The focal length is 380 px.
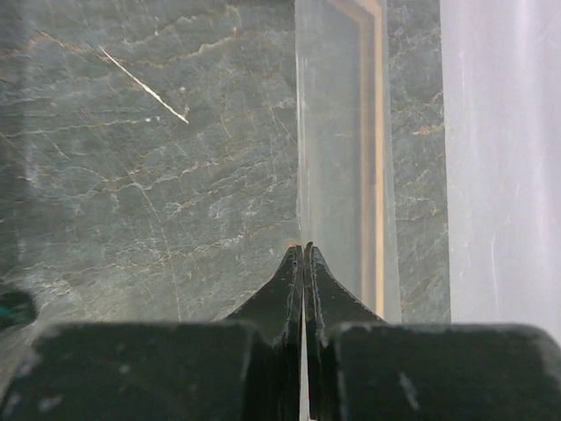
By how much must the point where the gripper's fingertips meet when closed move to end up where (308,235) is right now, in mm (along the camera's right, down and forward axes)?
(16, 5, 195)

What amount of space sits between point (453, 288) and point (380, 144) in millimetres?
235

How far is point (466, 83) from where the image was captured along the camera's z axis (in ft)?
1.591

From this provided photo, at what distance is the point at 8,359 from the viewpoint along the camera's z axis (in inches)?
8.68

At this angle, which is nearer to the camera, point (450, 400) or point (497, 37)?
point (450, 400)

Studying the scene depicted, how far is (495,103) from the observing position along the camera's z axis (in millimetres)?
457

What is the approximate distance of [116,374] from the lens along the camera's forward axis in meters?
0.032

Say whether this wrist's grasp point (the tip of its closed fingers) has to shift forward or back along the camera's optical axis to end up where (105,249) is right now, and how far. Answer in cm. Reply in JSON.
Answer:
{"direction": "forward", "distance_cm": 9.9}

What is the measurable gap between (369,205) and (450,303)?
0.680 ft

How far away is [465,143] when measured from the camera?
1.612 ft

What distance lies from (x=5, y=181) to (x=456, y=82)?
1.630 ft

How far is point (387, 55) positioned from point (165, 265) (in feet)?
1.048

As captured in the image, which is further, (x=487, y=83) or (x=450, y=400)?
(x=487, y=83)

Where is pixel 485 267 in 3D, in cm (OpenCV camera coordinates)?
(27.2, 7.6, 48.2)

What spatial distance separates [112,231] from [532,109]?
46.0cm

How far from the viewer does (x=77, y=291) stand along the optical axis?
23.9 centimetres

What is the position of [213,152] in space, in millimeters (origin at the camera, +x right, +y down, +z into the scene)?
(-50, -44, 290)

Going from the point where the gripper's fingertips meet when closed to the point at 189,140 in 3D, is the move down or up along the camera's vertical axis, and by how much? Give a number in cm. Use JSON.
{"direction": "up", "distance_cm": 6.8}

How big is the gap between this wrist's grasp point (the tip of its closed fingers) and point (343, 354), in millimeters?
117

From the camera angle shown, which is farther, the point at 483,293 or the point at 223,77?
the point at 483,293

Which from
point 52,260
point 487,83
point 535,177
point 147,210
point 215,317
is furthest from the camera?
point 487,83

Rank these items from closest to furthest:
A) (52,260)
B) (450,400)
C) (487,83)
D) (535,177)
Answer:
(450,400), (52,260), (535,177), (487,83)

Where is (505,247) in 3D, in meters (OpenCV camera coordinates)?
(0.286, 0.047, 0.460)

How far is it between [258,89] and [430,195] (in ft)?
0.870

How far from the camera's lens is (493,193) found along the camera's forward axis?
18.39 inches

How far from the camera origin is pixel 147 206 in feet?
0.862

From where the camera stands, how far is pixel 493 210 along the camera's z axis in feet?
1.537
